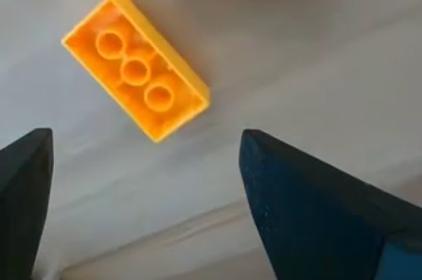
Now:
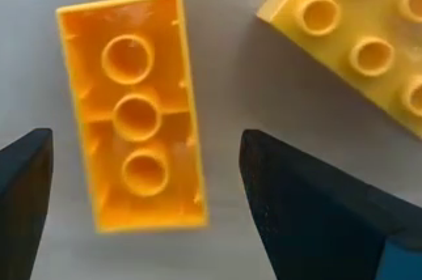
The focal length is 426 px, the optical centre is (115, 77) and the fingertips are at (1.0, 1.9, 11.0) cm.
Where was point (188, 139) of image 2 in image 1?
[168, 67]
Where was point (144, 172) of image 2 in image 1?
[159, 97]
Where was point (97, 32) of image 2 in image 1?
[88, 39]
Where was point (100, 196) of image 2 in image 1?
[144, 123]
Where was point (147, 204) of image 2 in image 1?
[172, 114]
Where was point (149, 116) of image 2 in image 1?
[141, 67]
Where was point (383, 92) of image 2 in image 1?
out of view
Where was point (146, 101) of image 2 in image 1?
[134, 60]
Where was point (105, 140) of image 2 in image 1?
[129, 92]
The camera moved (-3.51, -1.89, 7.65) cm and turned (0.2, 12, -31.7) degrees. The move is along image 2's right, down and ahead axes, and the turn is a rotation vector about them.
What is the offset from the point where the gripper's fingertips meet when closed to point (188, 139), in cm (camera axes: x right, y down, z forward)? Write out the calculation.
Match in image 1: (168, 67)
Lens distortion: small
Corrected for the turn = (168, 67) rotated by (-0.2, -12, 31.7) degrees = (80, 74)
Shift in x = 80 − 188 = -108 px
Pixels from centre = 80 − 115 = -35 px
Depth = (focal length × move right − pixels from centre × move ahead) / shift = (426 × (-3.51) − (-35) × 7.65) / (-108) = (-1495.26 − (-267.75)) / (-108) = -1227.51 / (-108) = 11.4 cm
Right of the camera = (x − centre x) × depth / focal length = (188 − 115) × 11.4 / 426 = 2.0 cm
Down from the camera = (y − centre y) × depth / focal length = (139 − 77) × 11.4 / 426 = 1.7 cm
Offset = (right, down, depth) − fingertips = (2.0, 1.7, 11.4) − (1.0, 1.9, 11.0) = (1.0, -0.2, 0.4) cm
Is that point where the fingertips would close? maybe
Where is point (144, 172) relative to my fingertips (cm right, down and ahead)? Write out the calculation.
Match in image 1: (159, 97)
Lens distortion: small
Corrected for the turn = (159, 97) rotated by (-0.2, -12, 31.7) degrees = (56, 94)
Shift in x = 56 − 144 = -88 px
Pixels from centre = 56 − 115 = -59 px
Depth = (focal length × move right − pixels from centre × move ahead) / shift = (426 × (-3.51) − (-59) × 7.65) / (-88) = (-1495.26 − (-451.35)) / (-88) = -1043.91 / (-88) = 11.9 cm
Right of the camera = (x − centre x) × depth / focal length = (144 − 115) × 11.9 / 426 = 0.8 cm
Down from the camera = (y − centre y) × depth / focal length = (172 − 77) × 11.9 / 426 = 2.7 cm
Offset = (right, down, depth) − fingertips = (0.8, 2.7, 11.9) − (1.0, 1.9, 11.0) = (-0.2, 0.8, 0.9) cm
Is that point where the fingertips would close? maybe
